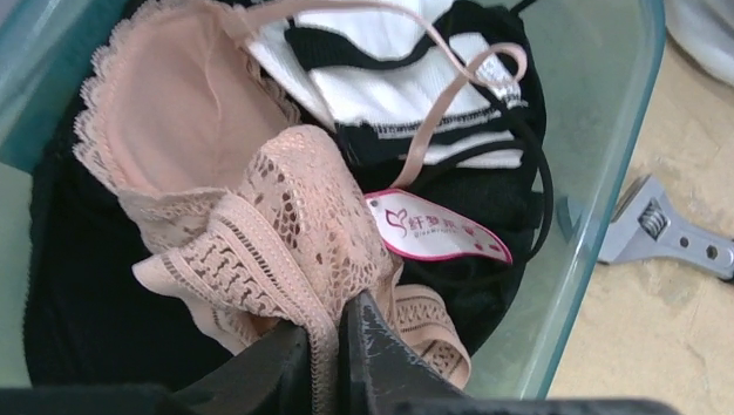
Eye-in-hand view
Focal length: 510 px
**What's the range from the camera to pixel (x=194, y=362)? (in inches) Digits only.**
8.0

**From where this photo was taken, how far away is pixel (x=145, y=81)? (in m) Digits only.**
0.189

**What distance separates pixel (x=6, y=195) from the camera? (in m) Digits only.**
0.240

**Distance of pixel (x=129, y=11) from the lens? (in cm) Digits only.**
21.7

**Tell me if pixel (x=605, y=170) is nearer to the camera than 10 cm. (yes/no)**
no

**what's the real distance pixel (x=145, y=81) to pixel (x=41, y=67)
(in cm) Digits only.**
4.7

